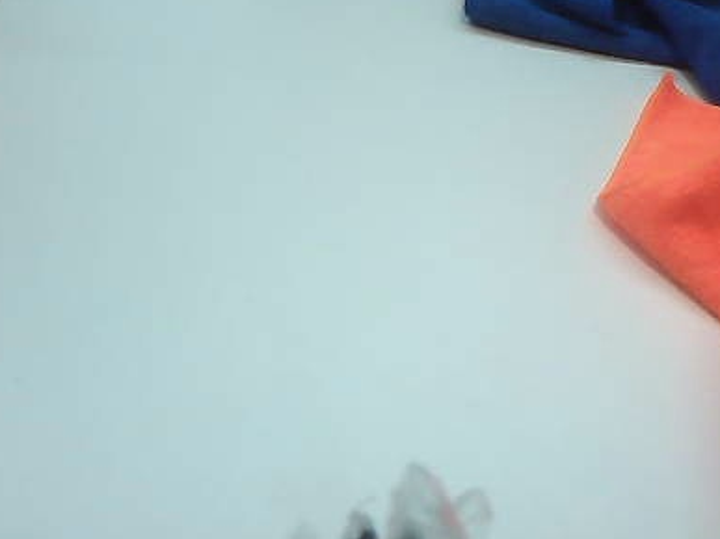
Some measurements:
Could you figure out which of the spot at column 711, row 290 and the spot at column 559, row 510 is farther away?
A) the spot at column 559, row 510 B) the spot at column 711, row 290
B
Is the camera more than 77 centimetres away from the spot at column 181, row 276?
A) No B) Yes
A
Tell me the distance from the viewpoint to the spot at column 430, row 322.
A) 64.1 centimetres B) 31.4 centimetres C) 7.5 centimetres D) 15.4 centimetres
B
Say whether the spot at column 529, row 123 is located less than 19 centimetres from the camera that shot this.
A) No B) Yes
A
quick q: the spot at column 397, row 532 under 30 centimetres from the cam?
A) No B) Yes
B
